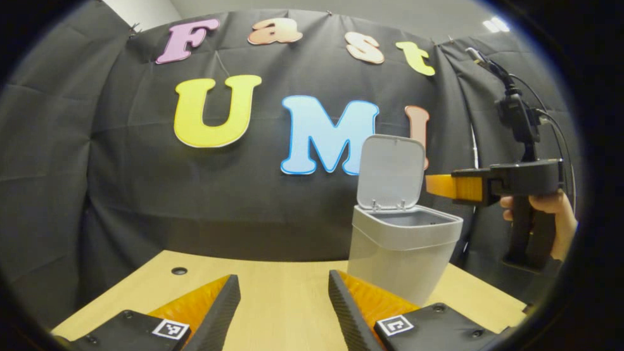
The picture puts the grey bin at (x=401, y=257) at a depth of 33.5 centimetres.
The estimated depth of the surface at (x=185, y=86) from the camera is 66.8 centimetres.
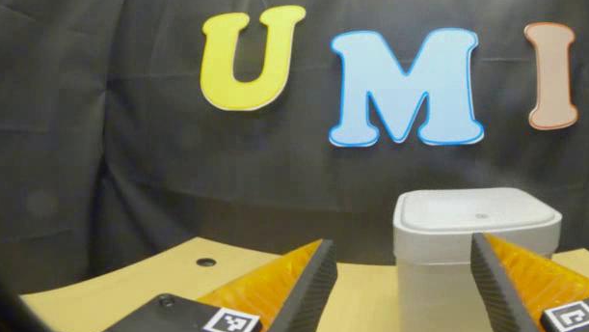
The picture puts the bin at (x=446, y=290) at a depth of 34.7 centimetres.
The estimated depth of the surface at (x=272, y=210) from the camera is 93.6 centimetres.
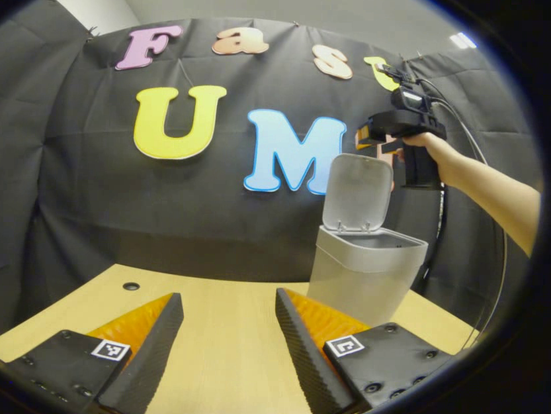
The picture puts the garbage bin at (x=364, y=275) at a depth of 35.9 centimetres.
The estimated depth of the wooden table at (x=225, y=354) from the camera is 36.2 centimetres.
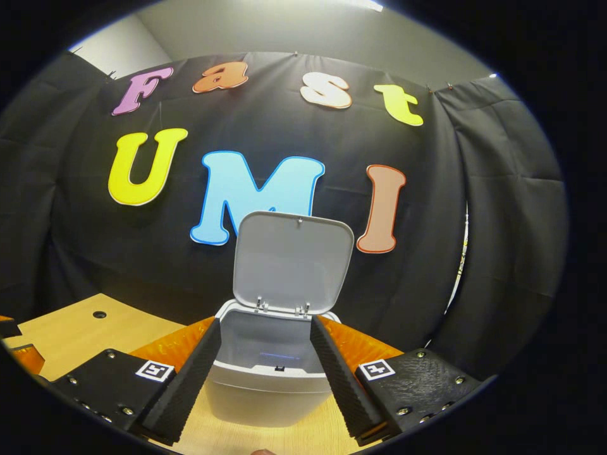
The picture puts the surface at (x=357, y=152) at a depth of 55.4 centimetres.
The estimated depth of the surface at (x=208, y=285) from the camera is 51.6 centimetres.
